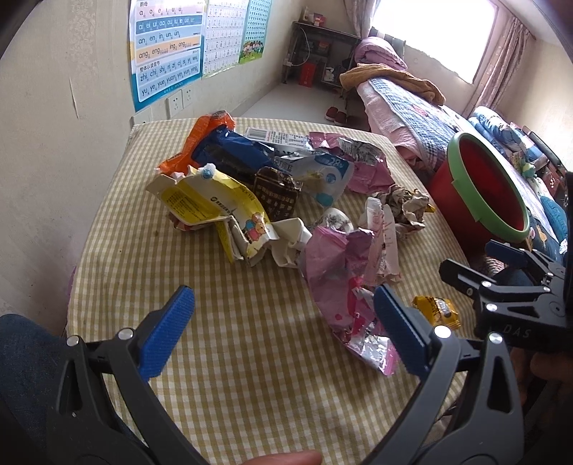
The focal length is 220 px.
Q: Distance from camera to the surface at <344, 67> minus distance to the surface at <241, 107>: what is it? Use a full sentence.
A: Taking the surface at <241, 107> as the reference, the surface at <344, 67> is farther away by 0.61m.
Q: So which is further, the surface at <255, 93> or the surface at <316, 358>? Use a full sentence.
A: Between the surface at <255, 93> and the surface at <316, 358>, the greater distance from the camera belongs to the surface at <255, 93>.
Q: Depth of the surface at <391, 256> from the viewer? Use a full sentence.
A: From the lens, the surface at <391, 256> is about 0.21m away.
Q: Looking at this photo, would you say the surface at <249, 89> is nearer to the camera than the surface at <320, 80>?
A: yes
